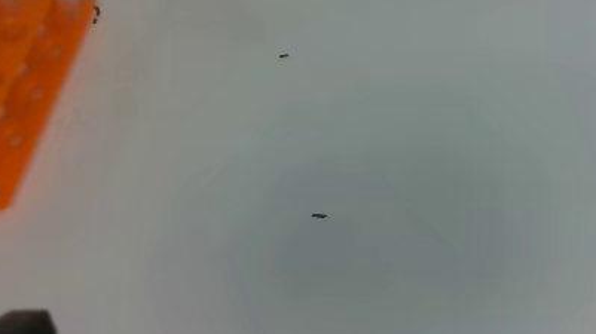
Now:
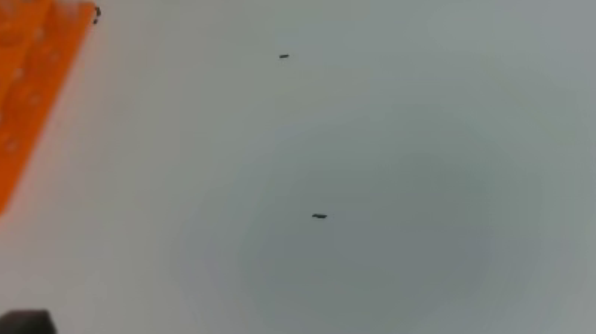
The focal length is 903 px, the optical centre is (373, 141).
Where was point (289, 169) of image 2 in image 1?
[290, 165]
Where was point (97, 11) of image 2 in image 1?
[96, 10]
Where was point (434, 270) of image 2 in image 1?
[436, 265]
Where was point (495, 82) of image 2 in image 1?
[496, 78]
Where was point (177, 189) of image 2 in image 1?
[179, 184]
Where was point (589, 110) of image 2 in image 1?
[589, 106]
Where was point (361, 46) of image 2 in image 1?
[363, 43]
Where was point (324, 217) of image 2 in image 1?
[323, 217]
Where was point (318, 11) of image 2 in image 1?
[319, 7]
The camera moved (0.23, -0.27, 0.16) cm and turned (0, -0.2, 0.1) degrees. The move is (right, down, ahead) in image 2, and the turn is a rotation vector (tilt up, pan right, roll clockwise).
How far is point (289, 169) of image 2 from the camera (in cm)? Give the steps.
Match in image 1: (290, 165)
Lens distortion: small
With the camera's turn undone = (290, 165) rotated by (0, 0.2, -0.1) degrees = (293, 165)
Disparity in x = 293 − 289 = 4 px, too small to triangulate
Estimated depth ≈ 48.3 cm
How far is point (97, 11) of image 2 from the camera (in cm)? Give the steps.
Match in image 1: (96, 10)
Lens distortion: small
With the camera's turn undone = (96, 10) rotated by (0, 0.2, -0.1) degrees = (99, 11)
Disparity in x = 99 − 97 = 2 px, too small to triangulate
Estimated depth ≈ 56.1 cm
